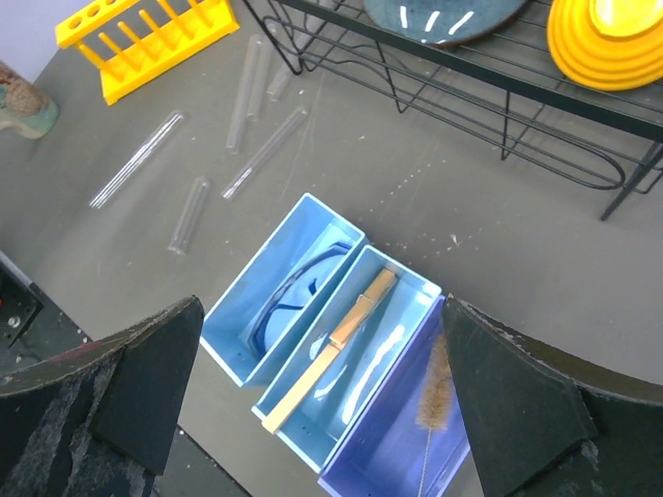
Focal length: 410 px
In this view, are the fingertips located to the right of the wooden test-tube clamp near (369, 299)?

no

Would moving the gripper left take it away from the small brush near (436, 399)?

yes

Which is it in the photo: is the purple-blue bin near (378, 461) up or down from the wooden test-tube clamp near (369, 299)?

down

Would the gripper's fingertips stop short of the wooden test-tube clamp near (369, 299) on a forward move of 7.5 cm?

yes

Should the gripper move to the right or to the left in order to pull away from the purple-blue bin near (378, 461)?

left

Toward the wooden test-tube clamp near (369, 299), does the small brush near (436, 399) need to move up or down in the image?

up

